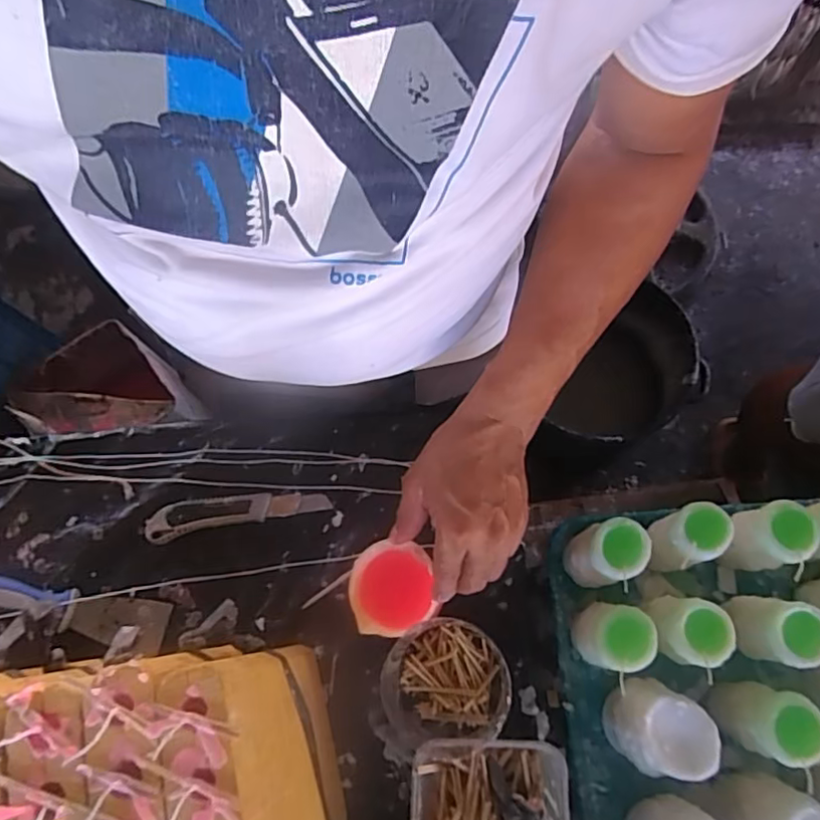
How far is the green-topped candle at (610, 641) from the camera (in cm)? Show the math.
Edges: (581, 610), (649, 664)
Physical size across the line of sight ≈ 8.0 cm
Apparent size = sqrt((649 - 581)^2 + (664 - 610)^2) = 87 px
Focal length ≈ 600 px
Distance = focal length * physical size / apparent size = 600 * 8.0 / 87 = 55.2 cm
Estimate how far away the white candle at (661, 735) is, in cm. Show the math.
Edges: (604, 701), (720, 765)
Physical size across the line of sight ≈ 11.6 cm
Apparent size = sqrt((720 - 604)^2 + (765 - 701)^2) = 132 px
Distance = focal length * physical size / apparent size = 600 * 11.6 / 132 = 52.7 cm
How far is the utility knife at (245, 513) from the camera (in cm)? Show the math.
Edges: (142, 533), (324, 494)
Physical size across the line of sight ≈ 18.6 cm
Apparent size = sqrt((324 - 142)^2 + (533 - 494)^2) = 186 px
Distance = focal length * physical size / apparent size = 600 * 18.6 / 186 = 60.0 cm
